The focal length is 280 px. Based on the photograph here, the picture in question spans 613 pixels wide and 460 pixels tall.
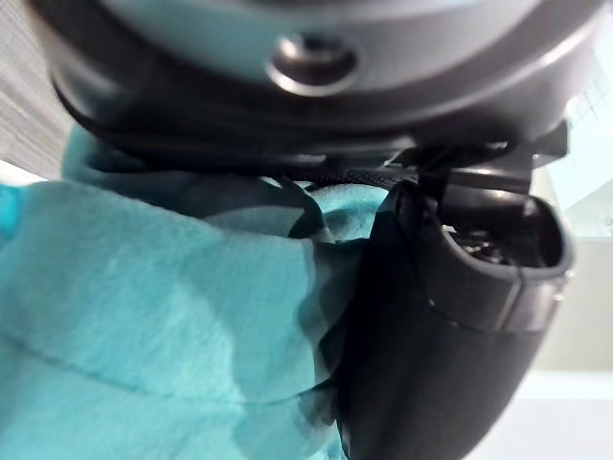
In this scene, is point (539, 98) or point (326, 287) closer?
point (539, 98)

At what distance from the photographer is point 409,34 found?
3.4 centimetres

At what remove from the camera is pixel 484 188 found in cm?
5.2

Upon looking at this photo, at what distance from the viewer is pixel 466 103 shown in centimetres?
4.2

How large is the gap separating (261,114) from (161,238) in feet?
0.09

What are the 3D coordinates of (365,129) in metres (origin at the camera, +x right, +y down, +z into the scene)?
(0.007, -0.019, 0.046)

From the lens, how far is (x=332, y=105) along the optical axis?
0.145 ft

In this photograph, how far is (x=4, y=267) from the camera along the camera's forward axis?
48mm

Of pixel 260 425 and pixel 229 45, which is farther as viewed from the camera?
pixel 260 425

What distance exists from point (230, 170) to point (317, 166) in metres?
0.02

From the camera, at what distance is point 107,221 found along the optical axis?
49mm

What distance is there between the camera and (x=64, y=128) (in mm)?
767

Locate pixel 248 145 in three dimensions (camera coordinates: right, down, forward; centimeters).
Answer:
(-1.3, -1.9, 5.3)

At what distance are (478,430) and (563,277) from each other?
0.117 ft

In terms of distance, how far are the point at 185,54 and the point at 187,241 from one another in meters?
0.03

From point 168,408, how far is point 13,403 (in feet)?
0.08

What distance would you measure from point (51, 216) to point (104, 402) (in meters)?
0.03

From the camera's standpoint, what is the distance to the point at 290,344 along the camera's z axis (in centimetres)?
6.2

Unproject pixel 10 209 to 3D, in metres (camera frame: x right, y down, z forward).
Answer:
(-0.054, -0.006, 0.048)

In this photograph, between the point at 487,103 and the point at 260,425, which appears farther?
the point at 260,425

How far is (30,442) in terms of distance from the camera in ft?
0.15
